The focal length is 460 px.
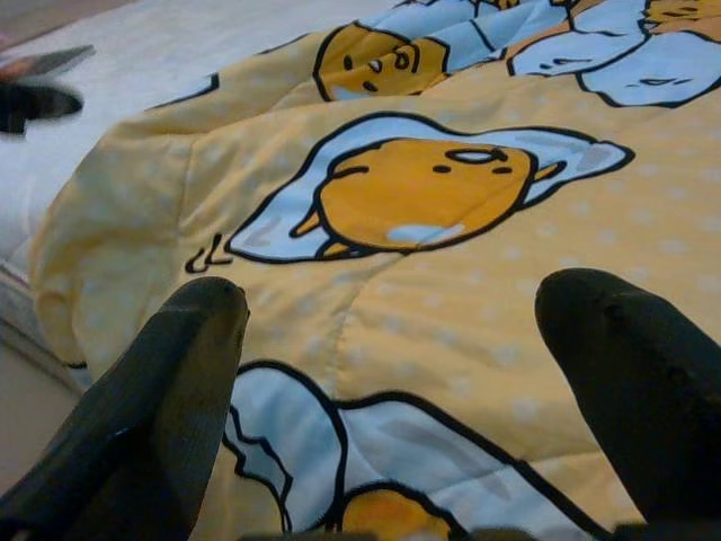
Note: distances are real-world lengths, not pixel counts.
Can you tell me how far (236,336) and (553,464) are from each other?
0.479 feet

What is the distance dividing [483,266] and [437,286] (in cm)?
2.7

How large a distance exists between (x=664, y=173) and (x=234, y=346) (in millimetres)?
274

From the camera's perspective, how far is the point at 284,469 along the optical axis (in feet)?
0.83

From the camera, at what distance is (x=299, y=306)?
0.882 ft

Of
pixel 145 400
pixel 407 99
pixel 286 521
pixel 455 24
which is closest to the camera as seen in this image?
pixel 145 400

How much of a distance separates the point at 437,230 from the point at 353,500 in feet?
0.51

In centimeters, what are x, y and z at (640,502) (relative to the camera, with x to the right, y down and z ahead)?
(4.6, 3.8, 7.5)

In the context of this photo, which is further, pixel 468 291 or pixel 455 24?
pixel 455 24

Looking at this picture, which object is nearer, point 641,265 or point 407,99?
point 641,265

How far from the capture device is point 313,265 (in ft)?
0.93

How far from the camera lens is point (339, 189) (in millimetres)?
321

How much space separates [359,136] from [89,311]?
0.24 meters

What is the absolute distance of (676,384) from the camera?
0.06 meters

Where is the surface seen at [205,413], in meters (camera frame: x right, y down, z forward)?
(-0.026, 0.024, 0.078)

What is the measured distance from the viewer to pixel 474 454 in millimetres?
196

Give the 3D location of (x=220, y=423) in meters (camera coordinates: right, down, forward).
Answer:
(-0.027, 0.029, 0.087)

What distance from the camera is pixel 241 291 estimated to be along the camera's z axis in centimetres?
10.2

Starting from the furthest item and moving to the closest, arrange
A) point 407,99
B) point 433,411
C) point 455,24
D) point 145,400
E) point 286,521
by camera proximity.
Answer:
1. point 455,24
2. point 407,99
3. point 286,521
4. point 433,411
5. point 145,400

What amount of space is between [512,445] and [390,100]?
0.950 feet

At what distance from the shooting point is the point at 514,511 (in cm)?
18.3

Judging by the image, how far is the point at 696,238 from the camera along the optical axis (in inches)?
8.88

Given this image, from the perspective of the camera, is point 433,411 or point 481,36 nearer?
point 433,411
